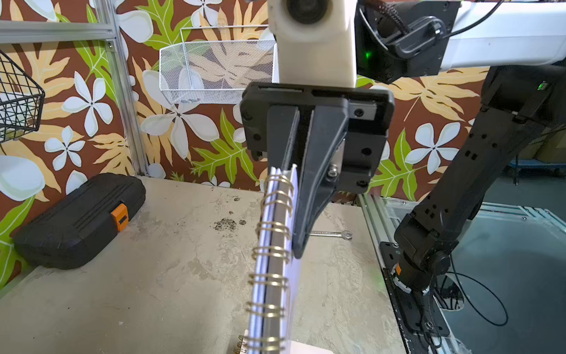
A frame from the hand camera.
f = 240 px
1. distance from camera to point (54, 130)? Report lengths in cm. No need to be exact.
46cm
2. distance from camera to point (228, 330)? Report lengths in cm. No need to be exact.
35cm
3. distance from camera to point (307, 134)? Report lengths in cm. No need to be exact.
13cm
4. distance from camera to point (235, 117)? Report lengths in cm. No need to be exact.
65cm
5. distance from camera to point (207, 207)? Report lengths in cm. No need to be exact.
54cm
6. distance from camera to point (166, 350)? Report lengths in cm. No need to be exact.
31cm
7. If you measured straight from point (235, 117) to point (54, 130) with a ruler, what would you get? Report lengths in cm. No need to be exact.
40cm
